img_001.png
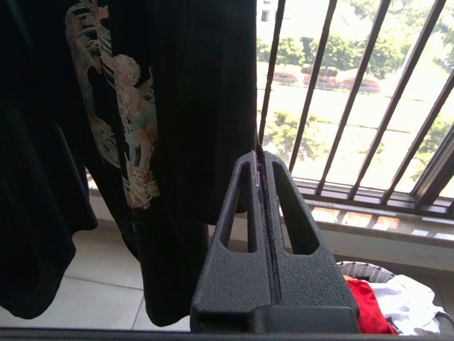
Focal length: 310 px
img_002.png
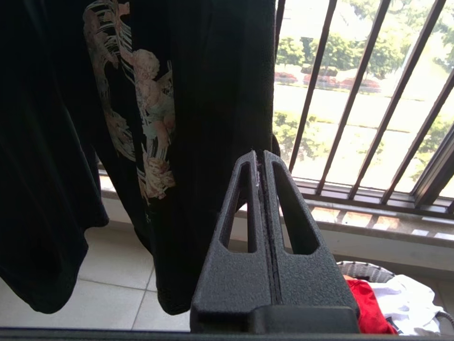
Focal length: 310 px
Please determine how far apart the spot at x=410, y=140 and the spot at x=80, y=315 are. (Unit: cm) 130.3 centimetres
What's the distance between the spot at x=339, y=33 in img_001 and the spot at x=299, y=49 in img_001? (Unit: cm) 11.0 centimetres
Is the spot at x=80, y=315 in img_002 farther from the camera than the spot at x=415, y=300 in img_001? yes
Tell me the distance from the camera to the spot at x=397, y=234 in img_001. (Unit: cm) 111.5 centimetres
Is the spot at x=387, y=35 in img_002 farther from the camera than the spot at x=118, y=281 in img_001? no
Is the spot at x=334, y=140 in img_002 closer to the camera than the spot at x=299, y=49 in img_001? no
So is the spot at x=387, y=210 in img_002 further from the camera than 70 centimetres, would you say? yes
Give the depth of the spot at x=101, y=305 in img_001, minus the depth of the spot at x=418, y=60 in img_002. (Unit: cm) 30.9 centimetres
